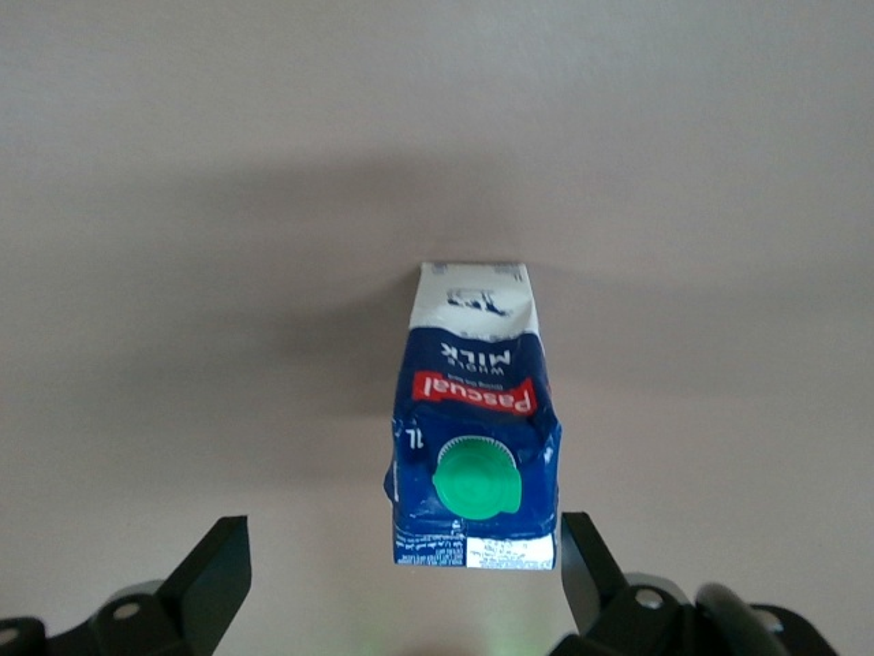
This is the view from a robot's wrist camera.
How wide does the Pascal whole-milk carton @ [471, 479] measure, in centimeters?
Just about 6.7 cm.
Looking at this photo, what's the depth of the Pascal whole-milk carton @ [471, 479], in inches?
I'd estimate 8.3 in.
